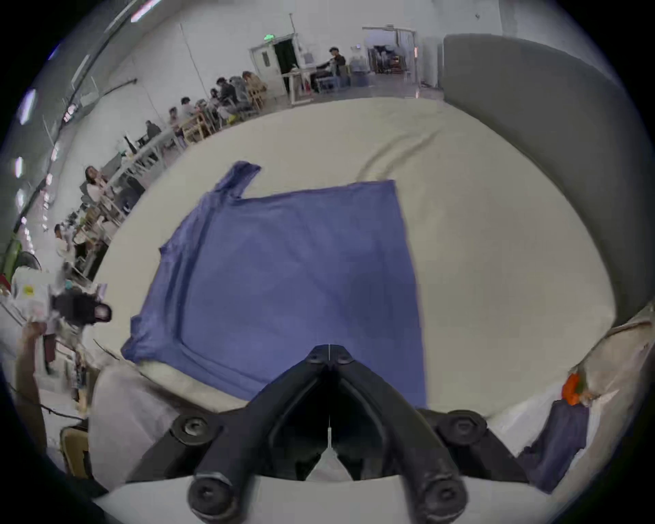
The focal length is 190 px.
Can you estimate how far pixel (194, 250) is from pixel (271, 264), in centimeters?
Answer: Close to 21.8cm.
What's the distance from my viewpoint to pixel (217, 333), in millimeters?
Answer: 262mm.
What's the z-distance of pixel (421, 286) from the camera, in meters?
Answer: Depth: 0.248m.
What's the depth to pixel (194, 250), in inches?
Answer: Close to 14.6in.
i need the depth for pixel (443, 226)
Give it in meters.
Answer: Approximately 0.295m.
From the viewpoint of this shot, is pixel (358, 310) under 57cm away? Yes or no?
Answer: Yes
